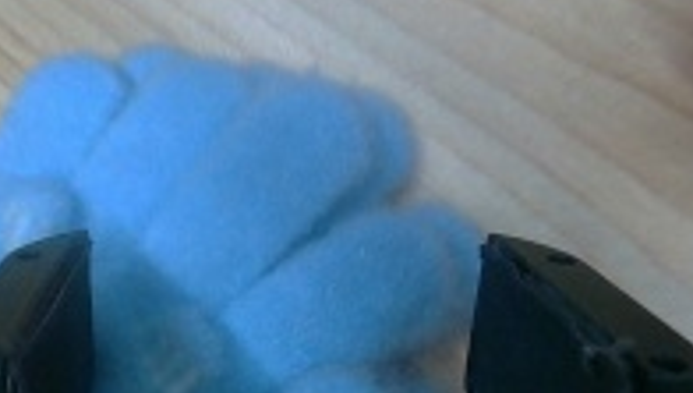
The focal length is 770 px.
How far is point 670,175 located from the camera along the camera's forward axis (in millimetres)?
137

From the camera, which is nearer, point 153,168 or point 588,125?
point 153,168

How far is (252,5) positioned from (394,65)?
0.03m

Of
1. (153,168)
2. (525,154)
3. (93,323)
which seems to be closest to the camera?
(93,323)

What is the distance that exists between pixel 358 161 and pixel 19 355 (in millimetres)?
69

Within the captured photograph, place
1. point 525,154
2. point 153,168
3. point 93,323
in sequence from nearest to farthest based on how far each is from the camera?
point 93,323 → point 153,168 → point 525,154

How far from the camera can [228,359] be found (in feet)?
0.34

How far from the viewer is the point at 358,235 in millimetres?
118

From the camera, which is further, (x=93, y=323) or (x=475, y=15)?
(x=475, y=15)

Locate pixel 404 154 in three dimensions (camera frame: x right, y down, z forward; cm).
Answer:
(0.9, -0.7, 13.5)

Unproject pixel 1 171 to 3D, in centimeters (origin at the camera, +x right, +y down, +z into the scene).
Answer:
(-5.5, -0.4, 11.7)

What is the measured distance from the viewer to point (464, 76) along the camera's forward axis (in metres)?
0.14

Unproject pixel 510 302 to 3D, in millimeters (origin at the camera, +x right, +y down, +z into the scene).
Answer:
(18, 12, 91)

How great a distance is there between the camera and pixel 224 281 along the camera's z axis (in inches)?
4.33

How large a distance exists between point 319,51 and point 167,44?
0.03 metres

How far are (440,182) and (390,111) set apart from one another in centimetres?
1.5

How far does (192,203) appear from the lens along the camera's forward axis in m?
0.11

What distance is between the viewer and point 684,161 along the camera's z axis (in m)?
0.14

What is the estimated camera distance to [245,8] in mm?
144

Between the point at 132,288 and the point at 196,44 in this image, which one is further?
the point at 196,44

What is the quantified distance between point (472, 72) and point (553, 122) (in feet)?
0.05

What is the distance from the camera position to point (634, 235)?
13.3cm

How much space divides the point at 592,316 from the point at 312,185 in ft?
0.17
